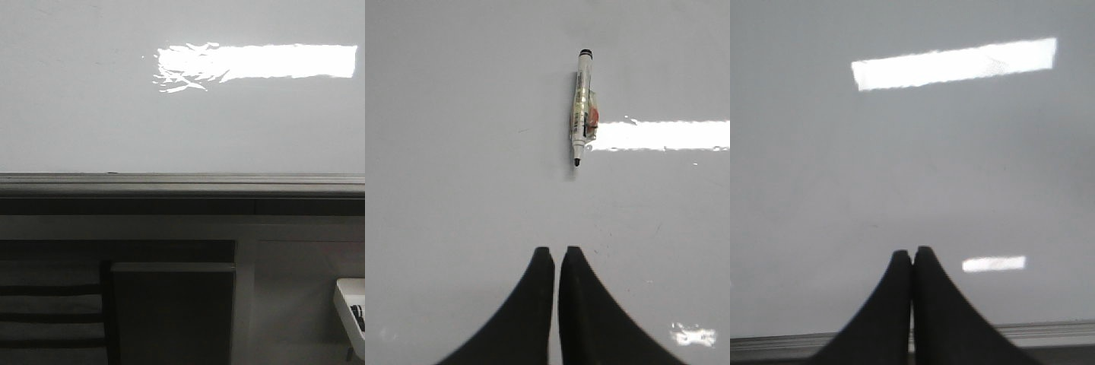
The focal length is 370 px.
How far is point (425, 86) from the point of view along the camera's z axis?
1.415ft

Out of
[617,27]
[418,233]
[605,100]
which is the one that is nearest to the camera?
[418,233]

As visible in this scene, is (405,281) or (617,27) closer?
(405,281)

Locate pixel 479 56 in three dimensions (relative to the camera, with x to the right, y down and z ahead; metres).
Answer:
(-0.079, -0.149, 0.441)

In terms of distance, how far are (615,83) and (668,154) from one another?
0.333 ft

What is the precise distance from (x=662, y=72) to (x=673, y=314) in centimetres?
25.6

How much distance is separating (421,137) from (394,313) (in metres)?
0.176

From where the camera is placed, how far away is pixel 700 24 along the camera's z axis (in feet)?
1.437

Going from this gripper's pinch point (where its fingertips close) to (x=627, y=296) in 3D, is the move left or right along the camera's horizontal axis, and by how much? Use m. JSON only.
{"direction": "right", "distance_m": 0.070}

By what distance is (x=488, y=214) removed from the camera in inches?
14.84

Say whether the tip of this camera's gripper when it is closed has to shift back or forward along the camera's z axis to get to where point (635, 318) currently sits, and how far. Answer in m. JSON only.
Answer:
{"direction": "forward", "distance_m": 0.222}

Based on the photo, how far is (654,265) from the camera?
1.156ft

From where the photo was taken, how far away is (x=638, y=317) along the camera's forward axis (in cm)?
33.9

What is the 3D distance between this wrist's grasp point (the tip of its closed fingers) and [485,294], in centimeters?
25.4

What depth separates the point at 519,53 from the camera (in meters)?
0.440

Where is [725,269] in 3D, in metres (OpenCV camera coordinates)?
(0.165, 0.080, 0.348)

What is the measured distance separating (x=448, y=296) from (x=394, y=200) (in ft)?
0.368

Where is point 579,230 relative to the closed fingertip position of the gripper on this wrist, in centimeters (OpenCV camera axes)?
(2.8, 1.8, 24.9)

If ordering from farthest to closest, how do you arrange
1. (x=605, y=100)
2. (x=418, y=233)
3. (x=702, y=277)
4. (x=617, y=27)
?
(x=617, y=27), (x=605, y=100), (x=418, y=233), (x=702, y=277)

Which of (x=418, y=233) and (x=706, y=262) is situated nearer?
(x=706, y=262)

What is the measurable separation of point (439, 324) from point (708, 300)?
24.2 cm

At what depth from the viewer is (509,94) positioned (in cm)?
42.2

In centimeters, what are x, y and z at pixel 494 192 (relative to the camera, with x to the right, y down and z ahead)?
(-5.5, 1.0, 38.5)

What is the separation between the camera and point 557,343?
33.6 centimetres

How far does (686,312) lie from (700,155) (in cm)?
15.4

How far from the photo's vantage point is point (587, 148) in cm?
39.6

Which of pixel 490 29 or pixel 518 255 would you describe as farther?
pixel 490 29
